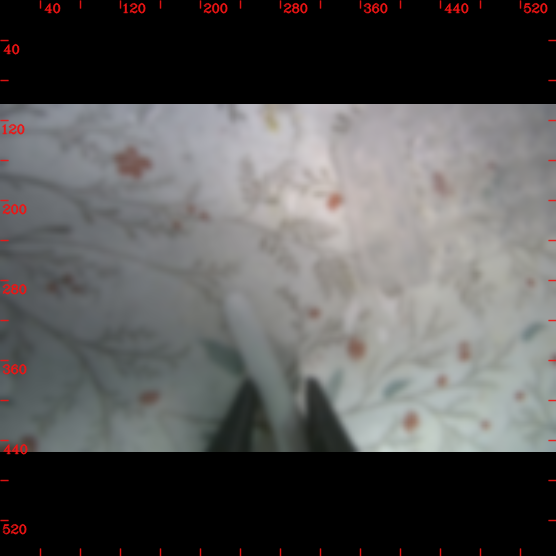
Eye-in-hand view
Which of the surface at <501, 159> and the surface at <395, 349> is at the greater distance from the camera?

That would be the surface at <501, 159>.

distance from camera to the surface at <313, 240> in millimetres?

The depth is 109 mm.

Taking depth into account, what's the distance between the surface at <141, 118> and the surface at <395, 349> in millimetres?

Just about 177 mm.

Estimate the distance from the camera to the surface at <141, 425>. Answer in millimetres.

Its depth is about 87 mm.

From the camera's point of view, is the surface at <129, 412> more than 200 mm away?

No

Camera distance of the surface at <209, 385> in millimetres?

Approximately 94 mm.

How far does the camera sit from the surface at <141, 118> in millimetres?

Depth: 91 mm.

